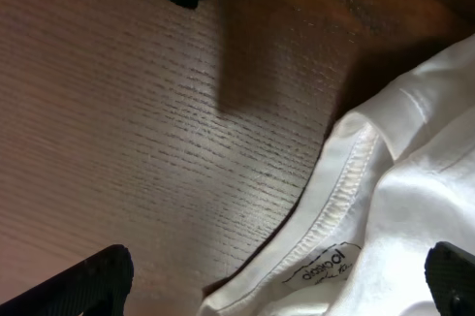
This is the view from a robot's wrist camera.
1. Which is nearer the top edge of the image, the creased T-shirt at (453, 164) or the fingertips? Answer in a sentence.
The creased T-shirt at (453, 164) is closer to the top edge than the fingertips.
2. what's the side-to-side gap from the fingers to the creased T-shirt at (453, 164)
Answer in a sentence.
Relative to the jaws, the side-to-side position of the creased T-shirt is 6.2 cm right.
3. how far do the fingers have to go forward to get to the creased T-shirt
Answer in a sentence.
Counting only the direction the gripper points, the creased T-shirt is ahead of the jaw tips by 2.7 cm.
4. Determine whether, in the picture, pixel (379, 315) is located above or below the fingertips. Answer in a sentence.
Pixel (379, 315) appears below the fingertips in the picture.
